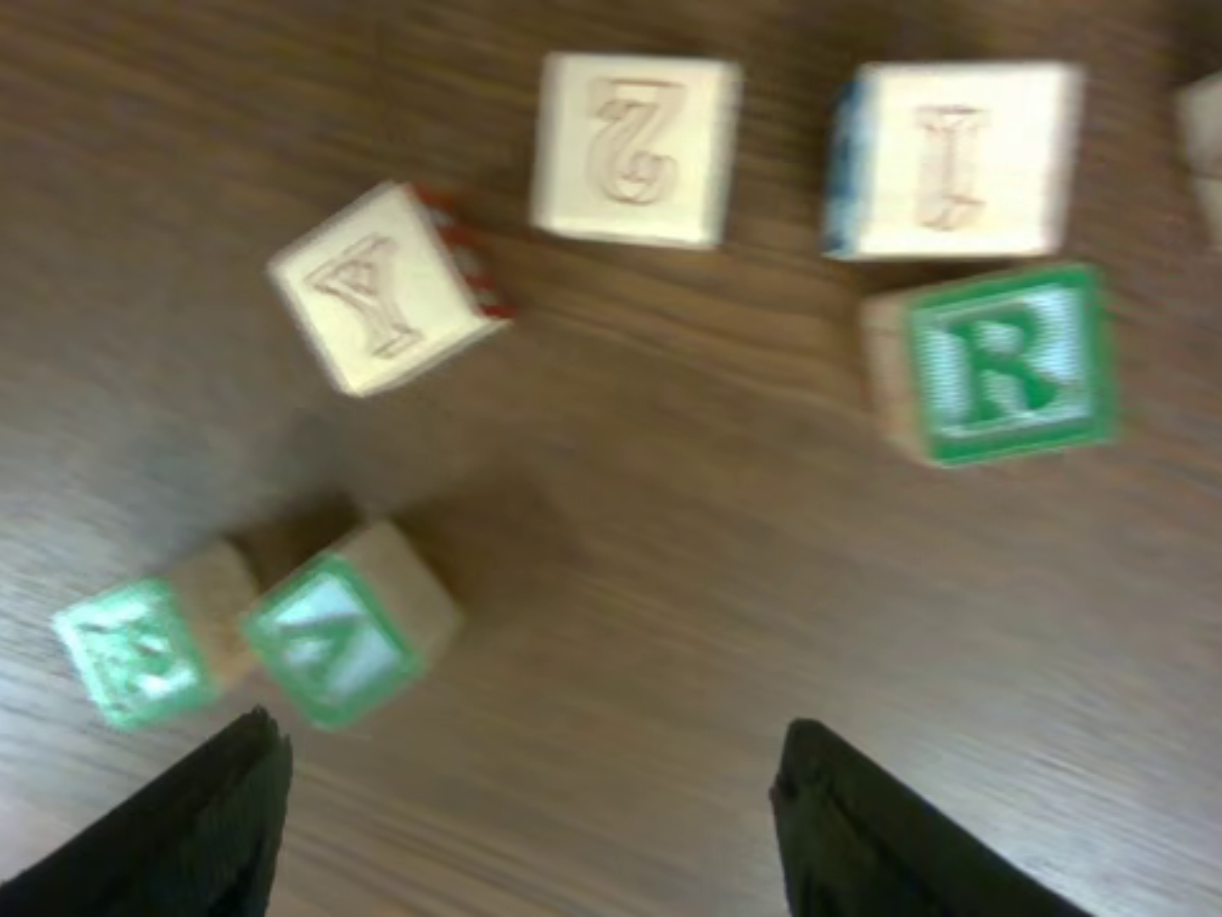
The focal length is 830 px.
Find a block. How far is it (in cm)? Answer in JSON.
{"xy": [640, 113], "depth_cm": 14.2}
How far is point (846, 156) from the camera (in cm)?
14.9
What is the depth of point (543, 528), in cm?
19.1
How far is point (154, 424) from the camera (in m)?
0.205
